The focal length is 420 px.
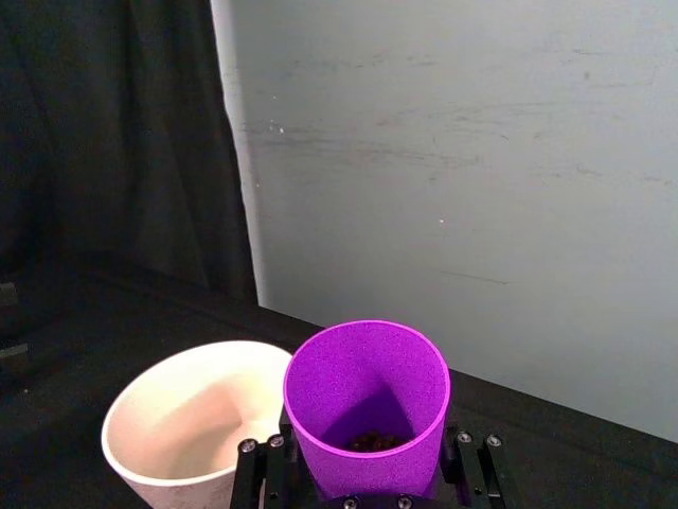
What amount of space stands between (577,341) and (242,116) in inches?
28.49

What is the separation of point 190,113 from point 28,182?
0.995ft

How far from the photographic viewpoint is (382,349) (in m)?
0.156

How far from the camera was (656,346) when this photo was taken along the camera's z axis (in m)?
0.567

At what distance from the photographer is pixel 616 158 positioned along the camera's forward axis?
1.687 feet

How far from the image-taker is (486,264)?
0.661 metres

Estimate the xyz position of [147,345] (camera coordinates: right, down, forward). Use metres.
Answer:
(-0.220, 0.104, 0.479)

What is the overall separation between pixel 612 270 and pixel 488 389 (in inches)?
12.56

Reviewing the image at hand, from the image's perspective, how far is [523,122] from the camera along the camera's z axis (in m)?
0.558

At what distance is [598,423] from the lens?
1.089 feet

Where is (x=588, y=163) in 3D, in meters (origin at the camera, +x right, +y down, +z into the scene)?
(0.323, -0.118, 0.533)

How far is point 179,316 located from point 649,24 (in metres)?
0.642

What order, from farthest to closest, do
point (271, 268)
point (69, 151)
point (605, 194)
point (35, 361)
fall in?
point (271, 268) > point (69, 151) > point (605, 194) > point (35, 361)

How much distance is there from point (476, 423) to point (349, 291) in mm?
520

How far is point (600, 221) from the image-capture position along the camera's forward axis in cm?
55.0

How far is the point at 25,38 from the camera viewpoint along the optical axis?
67.0 cm

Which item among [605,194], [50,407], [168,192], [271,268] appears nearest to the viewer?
[50,407]

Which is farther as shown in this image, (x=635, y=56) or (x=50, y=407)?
(x=635, y=56)

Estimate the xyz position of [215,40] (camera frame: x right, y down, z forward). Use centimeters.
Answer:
(-22.7, -39.7, 76.8)

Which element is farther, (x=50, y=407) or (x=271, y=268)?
(x=271, y=268)

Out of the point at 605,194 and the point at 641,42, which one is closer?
the point at 641,42

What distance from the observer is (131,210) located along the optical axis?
81.7 centimetres

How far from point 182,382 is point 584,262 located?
53.8 cm
